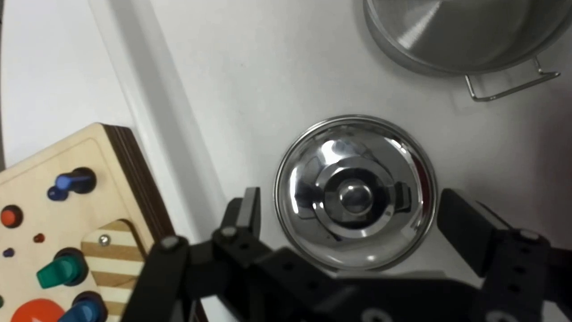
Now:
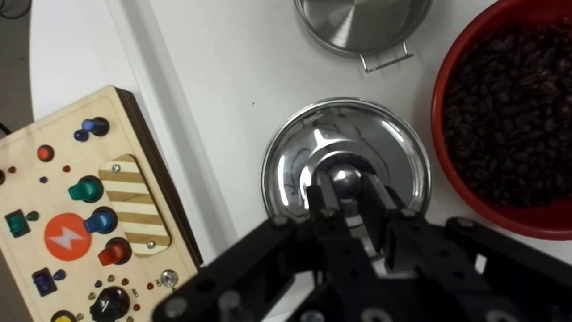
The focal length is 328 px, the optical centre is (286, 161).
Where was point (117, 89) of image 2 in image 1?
[106, 127]
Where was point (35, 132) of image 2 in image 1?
[1, 186]
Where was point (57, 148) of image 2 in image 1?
[27, 210]
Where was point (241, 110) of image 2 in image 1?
[278, 151]
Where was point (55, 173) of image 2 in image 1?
[24, 244]
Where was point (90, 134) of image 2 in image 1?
[70, 192]
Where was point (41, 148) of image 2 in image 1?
[6, 209]
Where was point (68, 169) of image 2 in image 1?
[41, 238]
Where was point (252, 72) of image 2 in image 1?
[292, 98]
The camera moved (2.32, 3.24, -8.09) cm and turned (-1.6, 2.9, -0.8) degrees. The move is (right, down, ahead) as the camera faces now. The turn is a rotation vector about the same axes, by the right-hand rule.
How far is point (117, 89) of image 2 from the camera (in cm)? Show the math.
In image 1: (106, 127)
Lens distortion: small
Corrected for the turn = (106, 127) rotated by (1.6, -2.9, 0.8) degrees = (84, 114)
Parallax in x = 84 - 117 = -33 px
Pixels from centre = 84 - 286 = -202 px
Depth = (focal length * move right - pixels from centre * move ahead) / parallax = (328 * 2.32 - (-202) * (-8.09)) / (-33) = (760.96 - 1634.18) / (-33) = -873.22 / (-33) = 26.5 cm
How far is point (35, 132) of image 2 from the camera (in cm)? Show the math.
In image 1: (1, 186)
Lens distortion: small
Corrected for the turn = (1, 186) rotated by (1.6, -2.9, 0.8) degrees = (-29, 173)
Parallax in x = -29 - 35 = -64 px
Pixels from centre = -29 - 286 = -315 px
Depth = (focal length * move right - pixels from centre * move ahead) / parallax = (328 * 2.32 - (-315) * (-8.09)) / (-64) = (760.96 - 2548.35) / (-64) = -1787.39 / (-64) = 27.9 cm
